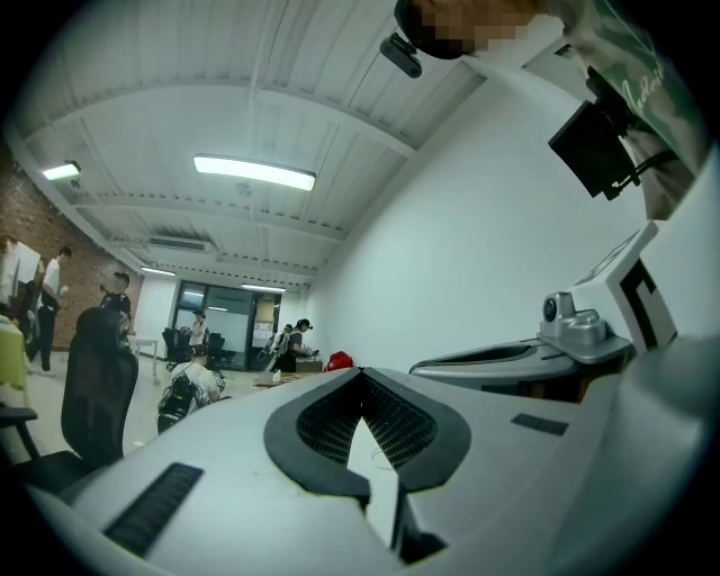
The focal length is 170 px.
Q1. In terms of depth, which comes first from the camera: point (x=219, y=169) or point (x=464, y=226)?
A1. Point (x=464, y=226)

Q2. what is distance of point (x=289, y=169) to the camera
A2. 129 centimeters

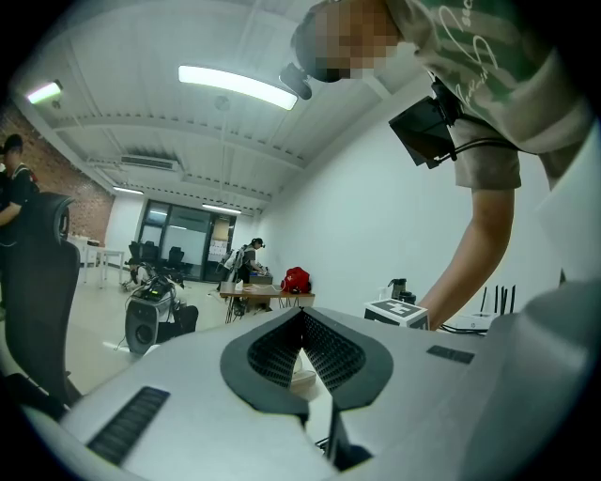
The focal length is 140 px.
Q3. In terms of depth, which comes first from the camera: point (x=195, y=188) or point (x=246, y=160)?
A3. Point (x=246, y=160)

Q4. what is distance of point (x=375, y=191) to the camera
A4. 119 centimeters

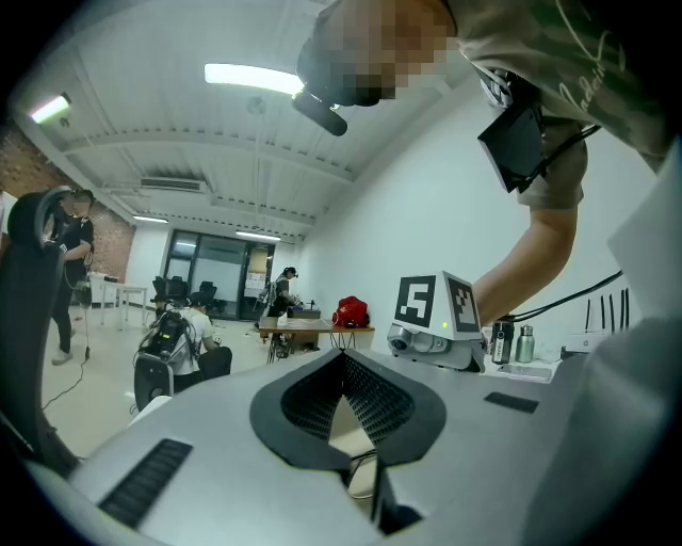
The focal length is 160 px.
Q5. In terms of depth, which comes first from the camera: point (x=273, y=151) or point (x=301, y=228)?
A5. Point (x=273, y=151)

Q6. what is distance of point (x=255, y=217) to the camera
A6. 376 centimeters

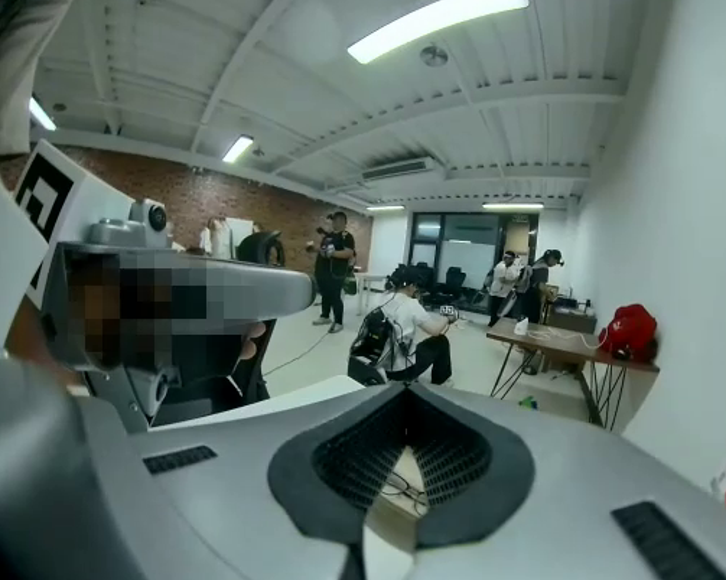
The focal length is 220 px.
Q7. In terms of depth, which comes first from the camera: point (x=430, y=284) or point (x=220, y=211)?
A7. Point (x=220, y=211)

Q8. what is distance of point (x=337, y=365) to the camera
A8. 235 centimeters

